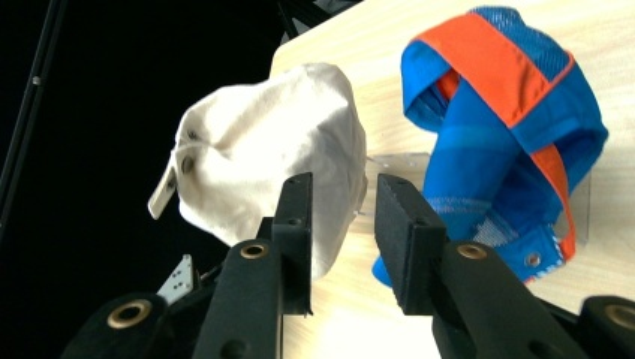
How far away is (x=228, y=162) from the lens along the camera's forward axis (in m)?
0.232

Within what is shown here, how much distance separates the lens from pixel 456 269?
6.4cm

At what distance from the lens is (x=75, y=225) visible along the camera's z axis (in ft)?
3.374

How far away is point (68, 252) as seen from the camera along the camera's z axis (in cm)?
101.3

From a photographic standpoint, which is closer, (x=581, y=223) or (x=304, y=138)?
(x=304, y=138)

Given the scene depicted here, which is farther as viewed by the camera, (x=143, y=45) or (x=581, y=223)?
(x=143, y=45)

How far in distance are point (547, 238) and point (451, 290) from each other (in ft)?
0.641

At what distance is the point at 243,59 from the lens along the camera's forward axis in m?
1.511

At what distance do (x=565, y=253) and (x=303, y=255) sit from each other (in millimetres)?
203

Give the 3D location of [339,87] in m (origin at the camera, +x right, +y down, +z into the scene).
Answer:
(0.018, -0.074, 0.261)

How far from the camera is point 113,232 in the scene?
1106 millimetres

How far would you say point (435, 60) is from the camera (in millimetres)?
216

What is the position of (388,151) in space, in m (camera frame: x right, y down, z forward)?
(0.095, -0.036, 0.432)

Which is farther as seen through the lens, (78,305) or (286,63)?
(78,305)

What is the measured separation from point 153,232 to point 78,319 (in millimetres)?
342

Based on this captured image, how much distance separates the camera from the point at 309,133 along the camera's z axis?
23.2 cm

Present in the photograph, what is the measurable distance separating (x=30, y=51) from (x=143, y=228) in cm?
63.3

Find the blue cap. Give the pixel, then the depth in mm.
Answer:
[500, 135], 183 mm

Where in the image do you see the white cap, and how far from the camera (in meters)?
[262, 142], 0.243 meters
